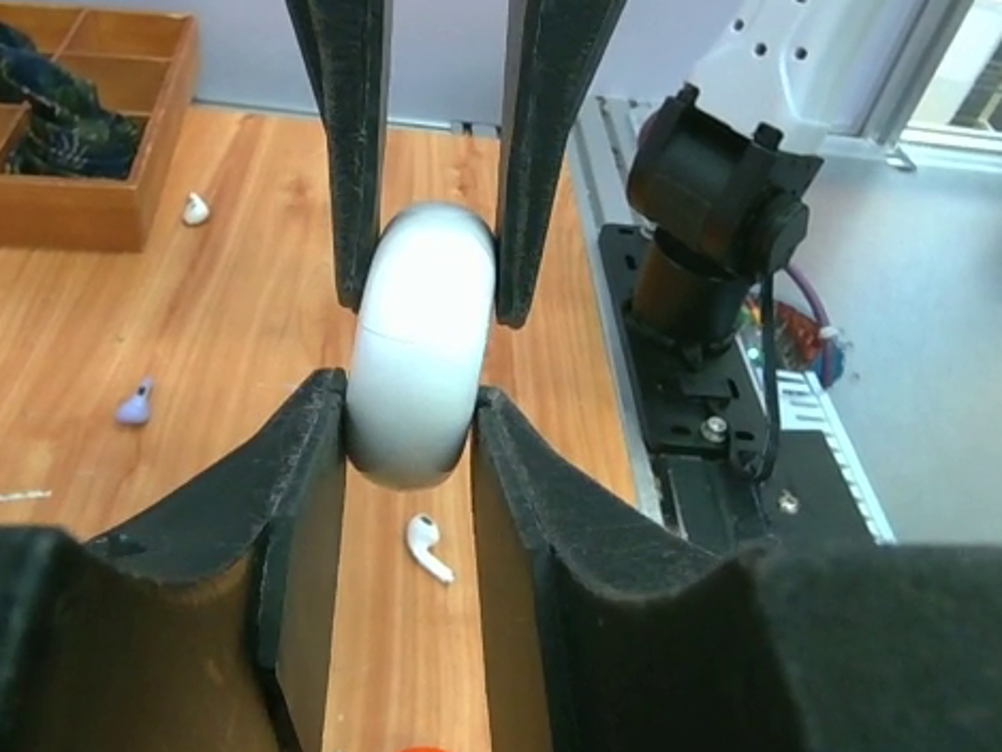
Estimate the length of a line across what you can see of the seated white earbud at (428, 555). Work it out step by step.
Physical span ≈ 2.9 cm
Edge pixels: (415, 515), (437, 578)
Span in the image = √((437 - 415)² + (578 - 515)²) = 67 px
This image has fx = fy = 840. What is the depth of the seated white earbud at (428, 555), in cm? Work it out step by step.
Distance = focal length · physical span / span in the image = 840 · 2.9 / 67 = 36.4 cm
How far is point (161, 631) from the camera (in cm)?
4.6
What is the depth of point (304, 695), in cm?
9.6
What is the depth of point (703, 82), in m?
0.415
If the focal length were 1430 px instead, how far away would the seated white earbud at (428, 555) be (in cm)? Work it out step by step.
Distance = focal length · physical span / span in the image = 1430 · 2.9 / 67 = 61.9 cm
